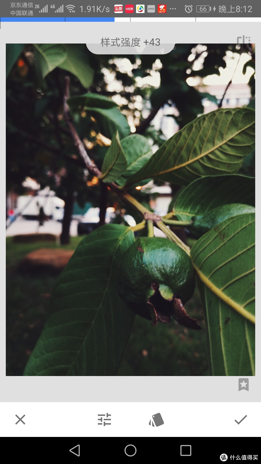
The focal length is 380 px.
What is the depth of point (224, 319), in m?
0.221
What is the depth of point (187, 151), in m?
0.288
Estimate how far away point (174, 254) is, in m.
0.223
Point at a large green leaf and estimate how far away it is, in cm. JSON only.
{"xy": [228, 294], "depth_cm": 21.9}
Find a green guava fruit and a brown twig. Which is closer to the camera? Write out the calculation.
Green guava fruit: at (157, 280), depth ≈ 21.7 cm
Brown twig: at (112, 185), depth ≈ 32.0 cm
Comparison: 21.7 < 32.0
Closer: green guava fruit
